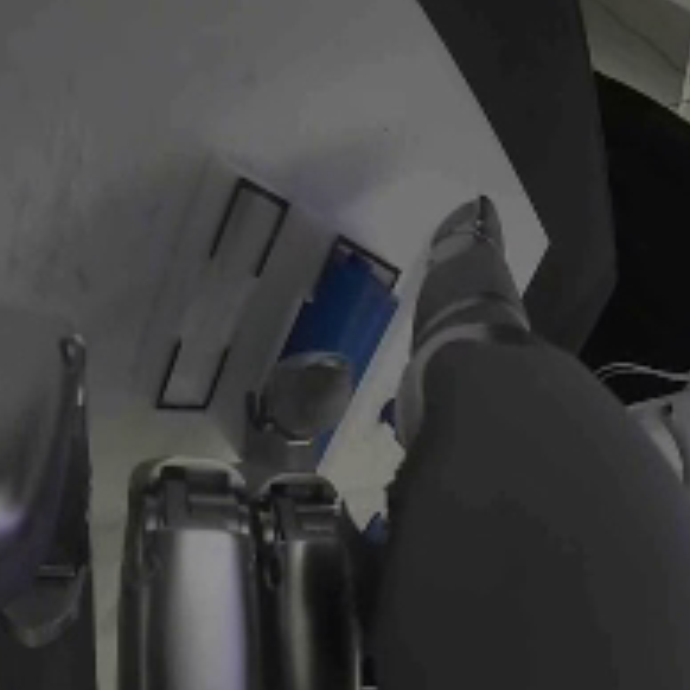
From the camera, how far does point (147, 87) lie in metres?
0.099

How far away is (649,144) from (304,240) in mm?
1488

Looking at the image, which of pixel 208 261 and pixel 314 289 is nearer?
pixel 208 261

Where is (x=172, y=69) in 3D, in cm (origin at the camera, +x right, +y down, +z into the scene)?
(-3.9, -5.2, 10.1)

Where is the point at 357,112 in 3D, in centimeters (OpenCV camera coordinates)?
(0.4, -6.1, 15.0)

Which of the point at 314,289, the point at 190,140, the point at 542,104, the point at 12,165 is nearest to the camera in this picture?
the point at 12,165

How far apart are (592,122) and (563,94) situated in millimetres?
76

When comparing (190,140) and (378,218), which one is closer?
(190,140)

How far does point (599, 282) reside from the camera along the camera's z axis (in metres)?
0.559

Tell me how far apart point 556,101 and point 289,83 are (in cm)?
19.4

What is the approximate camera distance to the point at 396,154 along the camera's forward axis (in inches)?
6.80

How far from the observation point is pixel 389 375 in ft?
0.766

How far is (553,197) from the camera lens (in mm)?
312

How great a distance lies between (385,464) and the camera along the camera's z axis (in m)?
0.289

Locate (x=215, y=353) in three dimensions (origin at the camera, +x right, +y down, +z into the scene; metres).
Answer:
(-0.038, 0.002, 0.137)

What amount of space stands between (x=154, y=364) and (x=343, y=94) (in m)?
0.086

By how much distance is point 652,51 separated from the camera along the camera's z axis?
3.827ft

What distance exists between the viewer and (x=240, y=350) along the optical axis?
0.143 meters

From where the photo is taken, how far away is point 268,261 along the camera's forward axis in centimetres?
13.6

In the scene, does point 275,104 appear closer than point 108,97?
No

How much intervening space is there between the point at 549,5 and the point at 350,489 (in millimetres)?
232

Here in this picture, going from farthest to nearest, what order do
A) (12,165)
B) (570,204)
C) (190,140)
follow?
(570,204)
(190,140)
(12,165)

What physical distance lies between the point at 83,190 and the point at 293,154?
0.062 metres
